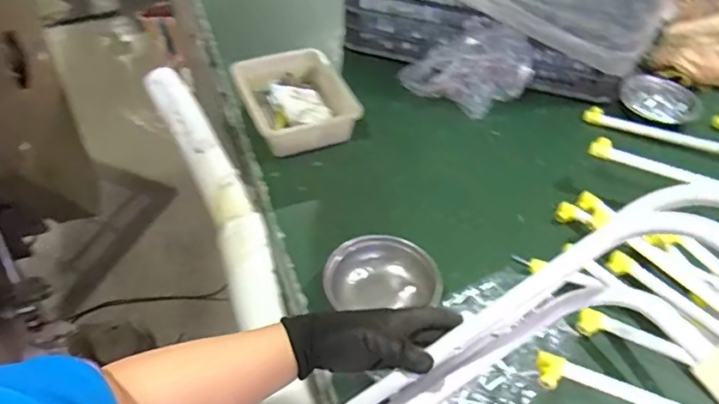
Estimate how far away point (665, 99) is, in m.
1.05
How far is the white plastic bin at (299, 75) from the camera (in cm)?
99.3
